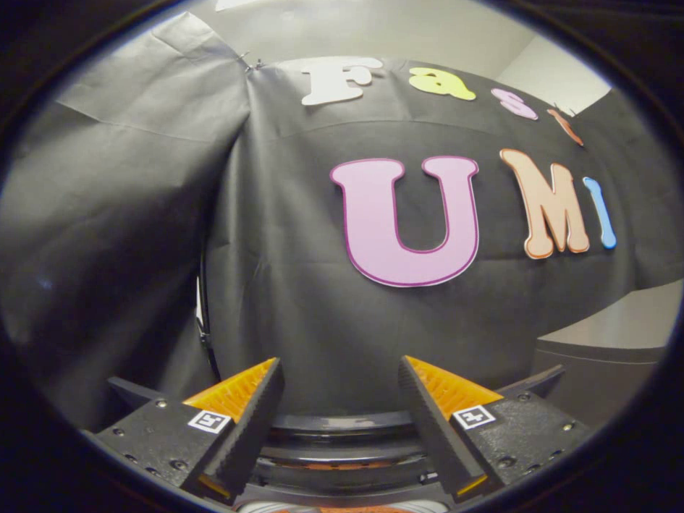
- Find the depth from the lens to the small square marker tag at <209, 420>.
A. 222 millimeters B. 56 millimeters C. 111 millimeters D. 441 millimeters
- B.
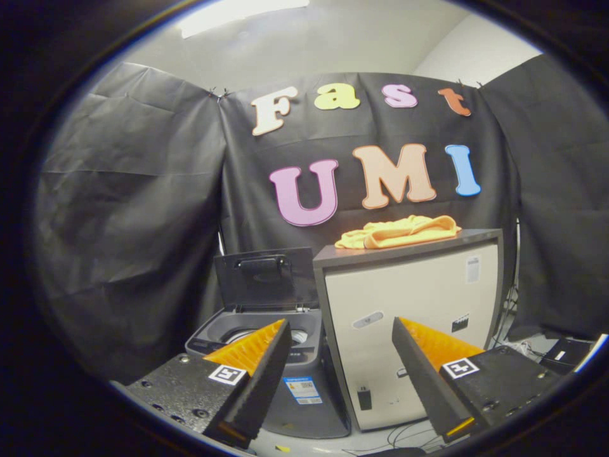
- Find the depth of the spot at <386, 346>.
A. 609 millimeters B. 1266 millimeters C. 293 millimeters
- C.
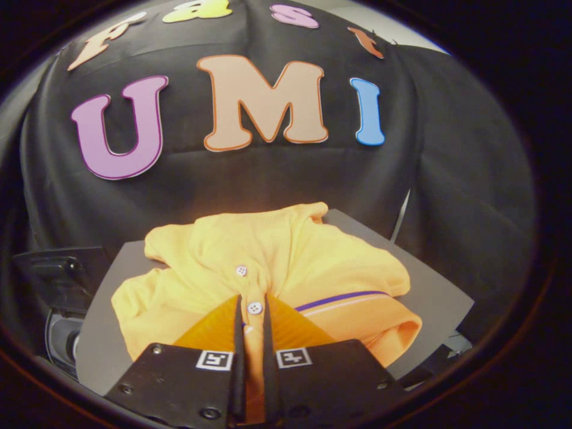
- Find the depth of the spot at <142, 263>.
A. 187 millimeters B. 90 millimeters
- A.
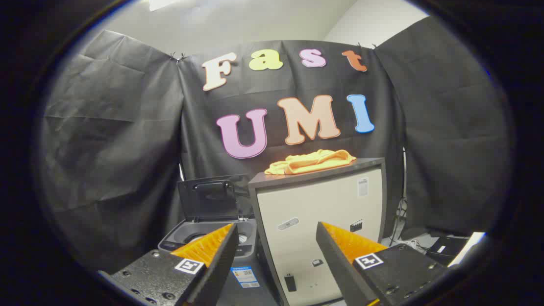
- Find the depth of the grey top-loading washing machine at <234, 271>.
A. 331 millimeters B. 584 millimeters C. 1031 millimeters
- A.
